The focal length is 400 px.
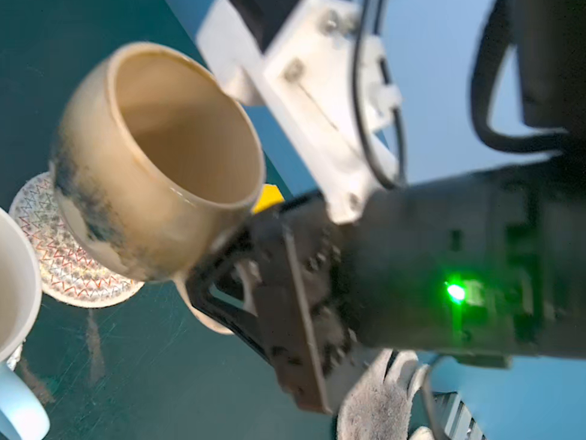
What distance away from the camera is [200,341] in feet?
1.056

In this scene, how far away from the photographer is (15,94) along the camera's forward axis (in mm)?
306

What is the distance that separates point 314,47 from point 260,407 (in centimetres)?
28.2

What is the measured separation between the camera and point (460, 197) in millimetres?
129

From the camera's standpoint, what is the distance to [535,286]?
0.112 meters

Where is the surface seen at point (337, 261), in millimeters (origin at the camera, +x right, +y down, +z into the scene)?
(14, 15, 142)

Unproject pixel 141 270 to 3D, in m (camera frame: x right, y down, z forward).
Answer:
(-0.075, 0.024, 0.188)

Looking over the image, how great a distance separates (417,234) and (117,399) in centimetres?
23.7

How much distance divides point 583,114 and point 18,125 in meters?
0.335

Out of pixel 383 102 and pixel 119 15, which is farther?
pixel 119 15

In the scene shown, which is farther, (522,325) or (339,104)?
(339,104)

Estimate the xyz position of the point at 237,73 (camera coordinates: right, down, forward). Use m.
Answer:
(-0.021, -0.048, 0.156)

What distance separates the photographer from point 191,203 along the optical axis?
17.2 cm

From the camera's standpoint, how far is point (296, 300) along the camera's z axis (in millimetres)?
127

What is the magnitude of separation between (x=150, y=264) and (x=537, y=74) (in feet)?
0.507

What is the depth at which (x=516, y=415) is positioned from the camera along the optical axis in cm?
51.6

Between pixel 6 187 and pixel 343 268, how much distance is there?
258mm

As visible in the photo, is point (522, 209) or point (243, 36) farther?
point (243, 36)

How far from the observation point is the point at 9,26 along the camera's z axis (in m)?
0.326

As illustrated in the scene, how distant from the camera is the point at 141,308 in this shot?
30.0 centimetres

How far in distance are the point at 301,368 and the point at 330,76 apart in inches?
3.66

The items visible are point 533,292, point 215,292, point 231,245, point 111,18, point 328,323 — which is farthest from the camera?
point 111,18

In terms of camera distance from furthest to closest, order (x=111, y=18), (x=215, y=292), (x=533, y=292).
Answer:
1. (x=111, y=18)
2. (x=215, y=292)
3. (x=533, y=292)
